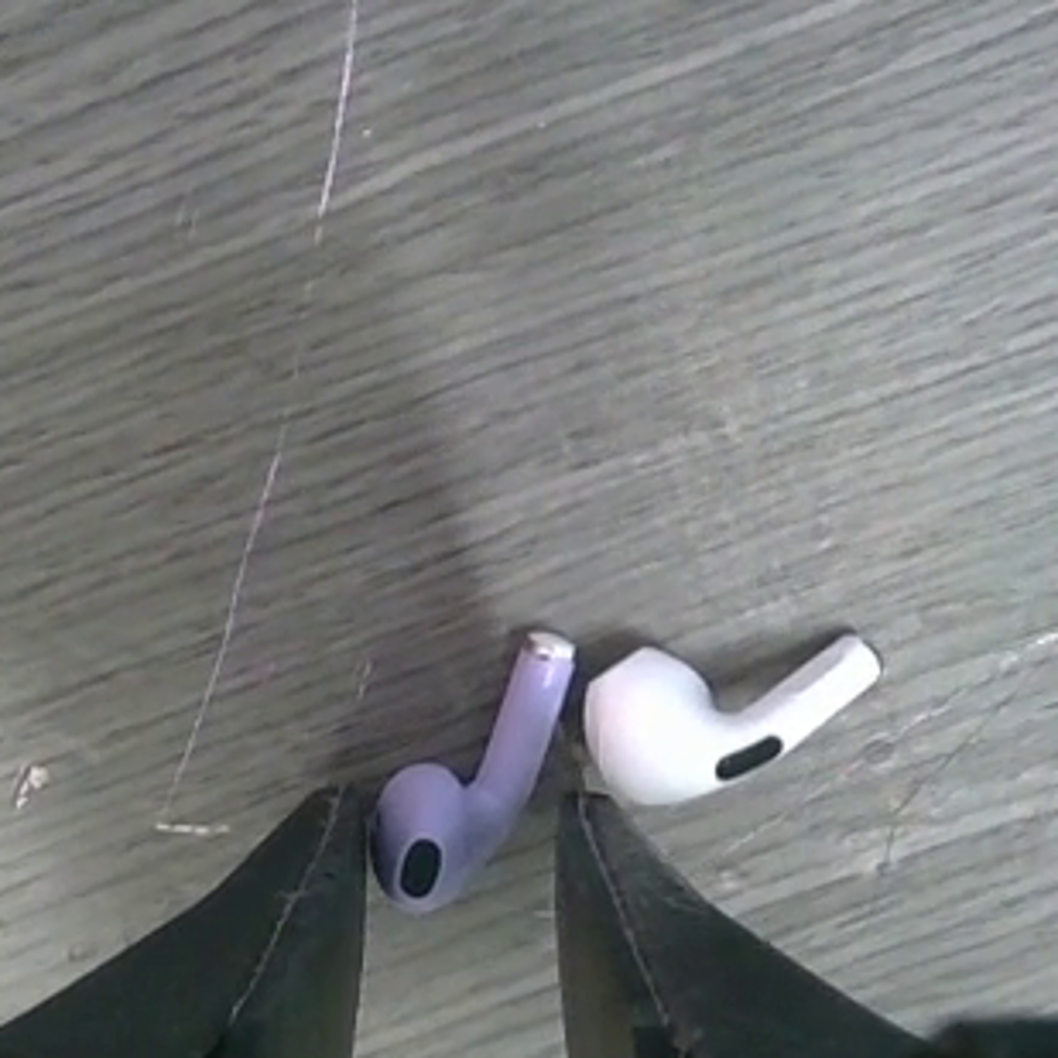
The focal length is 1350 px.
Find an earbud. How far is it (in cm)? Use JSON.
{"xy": [439, 830], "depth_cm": 14.6}
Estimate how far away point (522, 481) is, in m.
0.141
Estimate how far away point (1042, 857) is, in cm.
15.9
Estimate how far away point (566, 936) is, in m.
0.130
